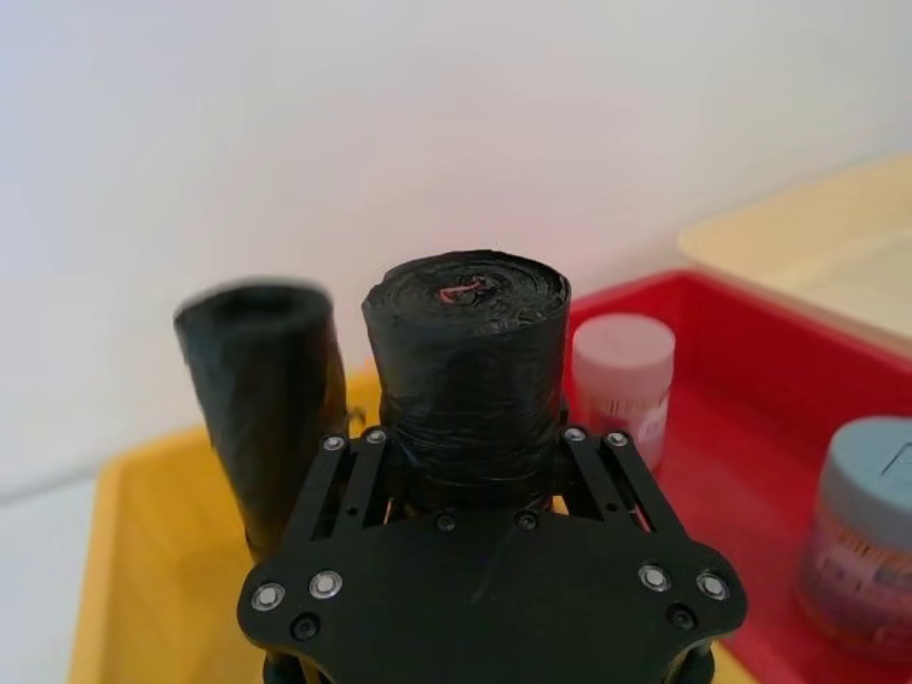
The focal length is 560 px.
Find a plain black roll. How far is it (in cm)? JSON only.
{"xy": [262, 384], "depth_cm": 16.3}
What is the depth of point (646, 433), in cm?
27.6
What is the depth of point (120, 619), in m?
0.200
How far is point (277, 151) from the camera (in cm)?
31.6
